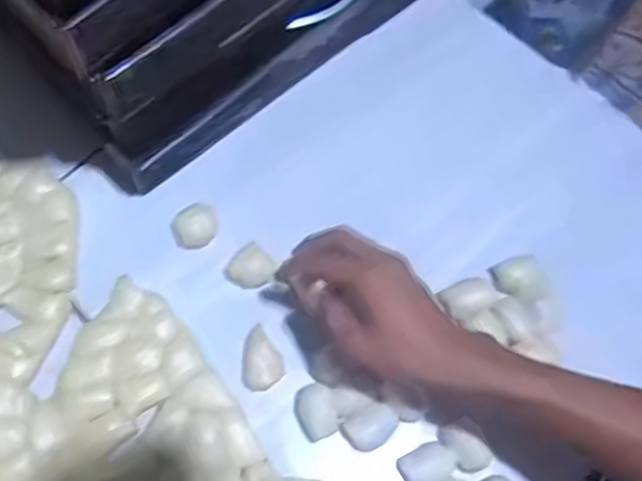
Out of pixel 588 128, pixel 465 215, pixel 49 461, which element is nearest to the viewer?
pixel 49 461

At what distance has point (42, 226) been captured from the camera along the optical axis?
0.56 metres

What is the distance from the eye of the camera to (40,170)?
0.58 metres

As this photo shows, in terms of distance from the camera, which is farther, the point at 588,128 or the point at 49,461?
the point at 588,128

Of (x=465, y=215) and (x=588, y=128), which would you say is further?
(x=465, y=215)

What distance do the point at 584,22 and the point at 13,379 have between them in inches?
60.99

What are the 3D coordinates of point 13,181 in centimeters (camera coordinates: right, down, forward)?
(-28.1, -5.3, 57.3)

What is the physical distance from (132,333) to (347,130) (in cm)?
33.7

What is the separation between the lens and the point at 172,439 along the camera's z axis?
0.50m

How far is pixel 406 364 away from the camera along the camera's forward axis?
1.444ft

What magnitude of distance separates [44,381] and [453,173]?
46.5 cm

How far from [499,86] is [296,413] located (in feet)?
1.29

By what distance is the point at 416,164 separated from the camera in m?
0.74

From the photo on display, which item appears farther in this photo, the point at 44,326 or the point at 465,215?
the point at 465,215

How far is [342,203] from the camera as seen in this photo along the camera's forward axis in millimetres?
748

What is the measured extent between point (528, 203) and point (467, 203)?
2.42 inches

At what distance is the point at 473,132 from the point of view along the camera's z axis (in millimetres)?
719

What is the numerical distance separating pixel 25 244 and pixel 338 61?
0.38 m

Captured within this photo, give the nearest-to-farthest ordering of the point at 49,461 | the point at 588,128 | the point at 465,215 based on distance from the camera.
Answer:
the point at 49,461
the point at 588,128
the point at 465,215

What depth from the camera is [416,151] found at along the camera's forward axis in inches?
29.02

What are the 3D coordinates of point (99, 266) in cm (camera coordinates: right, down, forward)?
(-19.8, 2.4, 56.4)

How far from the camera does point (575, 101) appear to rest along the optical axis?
0.67 m

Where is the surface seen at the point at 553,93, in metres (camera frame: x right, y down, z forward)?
(0.223, -0.142, 0.681)
